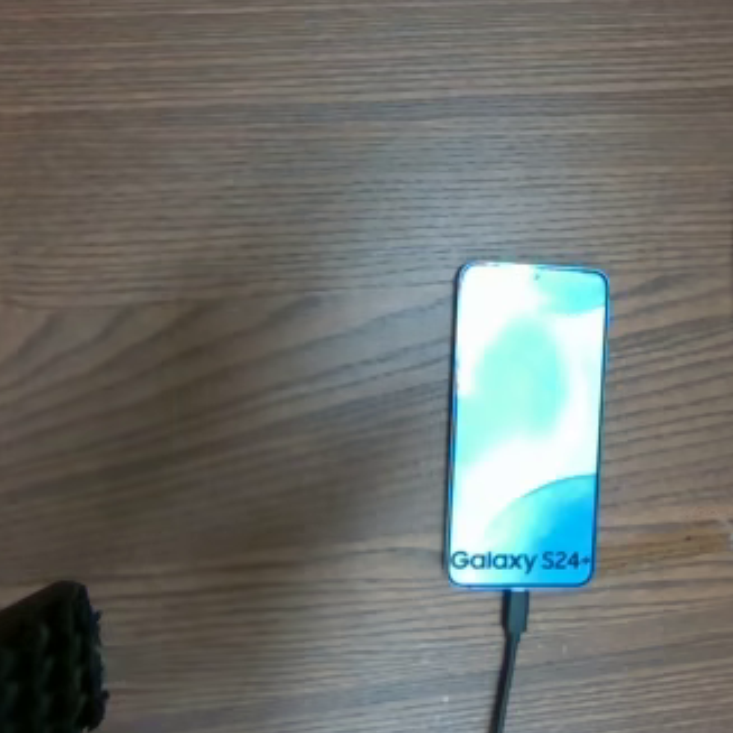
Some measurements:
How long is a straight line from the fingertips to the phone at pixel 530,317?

The phone at pixel 530,317 is 26.7 cm away.

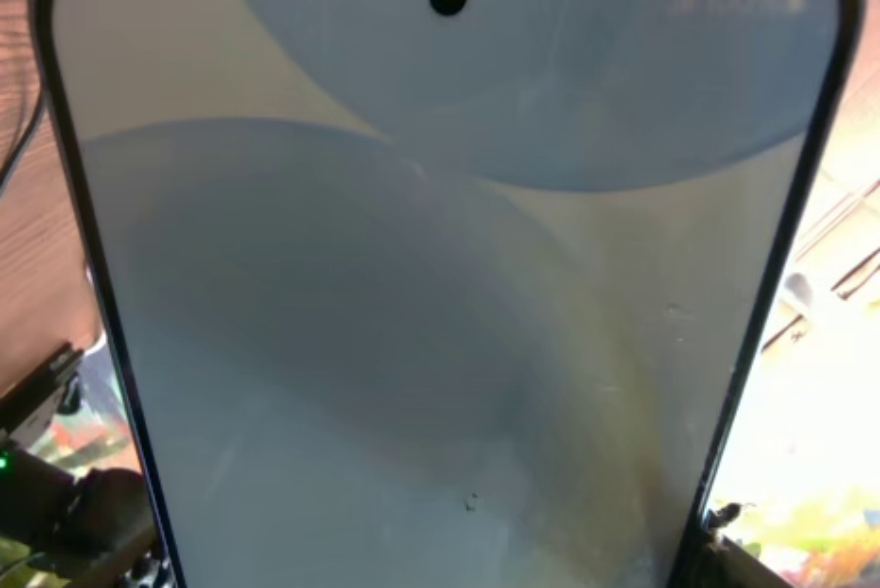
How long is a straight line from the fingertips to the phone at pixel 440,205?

The phone at pixel 440,205 is 5.7 cm away.

